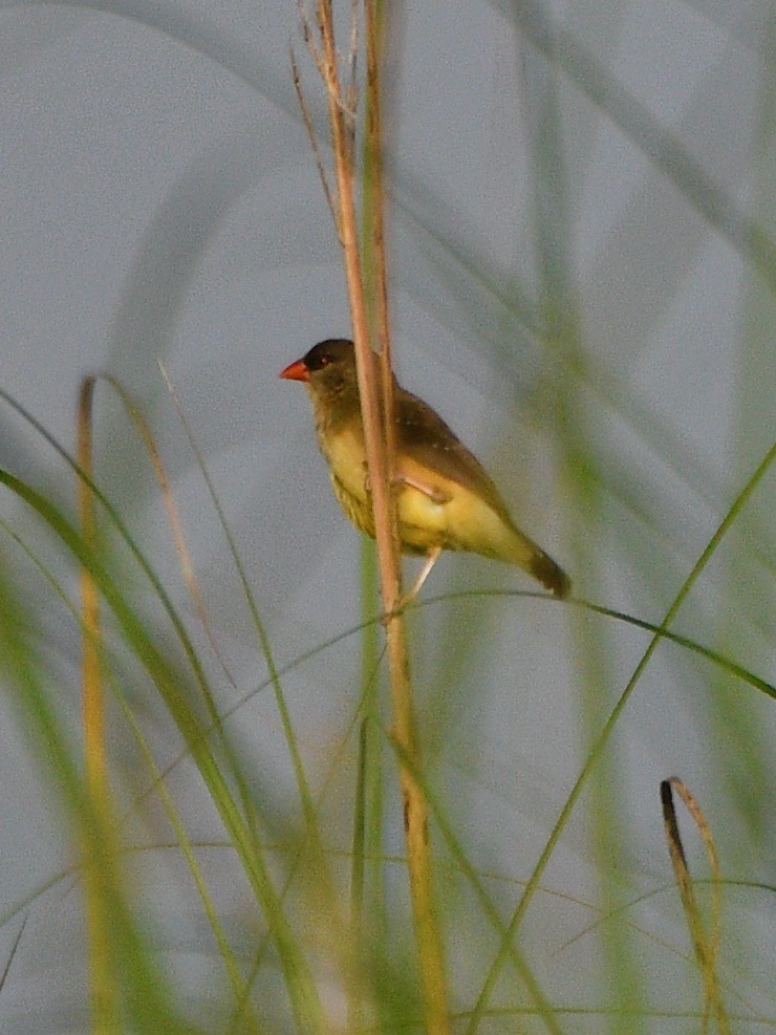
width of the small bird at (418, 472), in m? about 0.035 meters
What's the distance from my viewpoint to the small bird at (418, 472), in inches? about 24.6 inches
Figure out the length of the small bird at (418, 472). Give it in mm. about 95 millimeters
